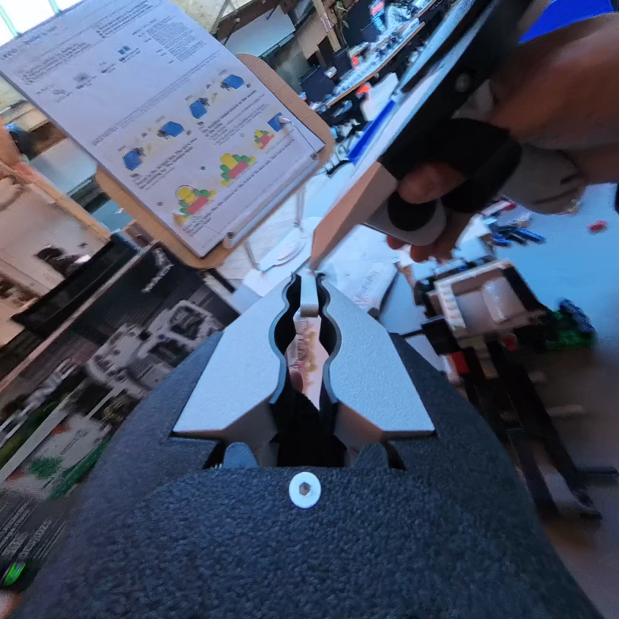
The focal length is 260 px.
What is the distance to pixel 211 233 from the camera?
15.64 inches

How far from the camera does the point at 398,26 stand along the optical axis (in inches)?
118.90

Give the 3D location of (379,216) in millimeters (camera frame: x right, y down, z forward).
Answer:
(37, -49, 136)

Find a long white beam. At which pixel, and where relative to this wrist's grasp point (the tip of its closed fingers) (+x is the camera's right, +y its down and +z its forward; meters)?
[308,296], offset (-0.001, 0.009, -0.033)

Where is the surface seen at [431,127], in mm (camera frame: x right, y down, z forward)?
(49, -73, 104)

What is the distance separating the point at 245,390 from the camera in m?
0.07

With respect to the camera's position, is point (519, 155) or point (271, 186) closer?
point (519, 155)

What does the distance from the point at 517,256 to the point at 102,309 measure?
0.46 meters

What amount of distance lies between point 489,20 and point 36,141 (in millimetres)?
7819

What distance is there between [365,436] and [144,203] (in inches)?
17.93

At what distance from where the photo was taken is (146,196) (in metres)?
0.39

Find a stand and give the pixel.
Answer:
(167, 134)

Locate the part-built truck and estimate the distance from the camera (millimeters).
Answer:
(486, 311), 170 millimeters

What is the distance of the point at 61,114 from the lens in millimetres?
385

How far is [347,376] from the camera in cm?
7.9

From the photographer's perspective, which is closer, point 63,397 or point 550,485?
point 550,485

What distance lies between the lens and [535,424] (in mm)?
156

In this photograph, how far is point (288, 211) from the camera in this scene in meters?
2.72

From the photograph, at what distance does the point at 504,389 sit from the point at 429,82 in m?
0.18

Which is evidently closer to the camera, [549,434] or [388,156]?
[388,156]
